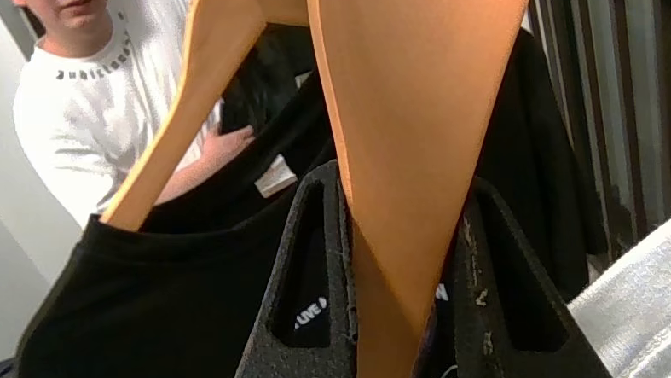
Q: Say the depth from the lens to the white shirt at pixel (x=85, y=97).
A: From the viewpoint of this photo, the white shirt at pixel (x=85, y=97) is 47.1 inches away.
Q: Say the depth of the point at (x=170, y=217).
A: From the viewpoint of this photo, the point at (x=170, y=217) is 13.5 inches away.
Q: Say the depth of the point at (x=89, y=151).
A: From the viewpoint of this photo, the point at (x=89, y=151) is 46.5 inches away.
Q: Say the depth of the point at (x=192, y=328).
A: From the viewpoint of this photo, the point at (x=192, y=328) is 13.6 inches away.
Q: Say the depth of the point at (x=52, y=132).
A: From the viewpoint of this photo, the point at (x=52, y=132) is 45.3 inches away.
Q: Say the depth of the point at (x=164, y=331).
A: From the viewpoint of this photo, the point at (x=164, y=331) is 13.3 inches away.
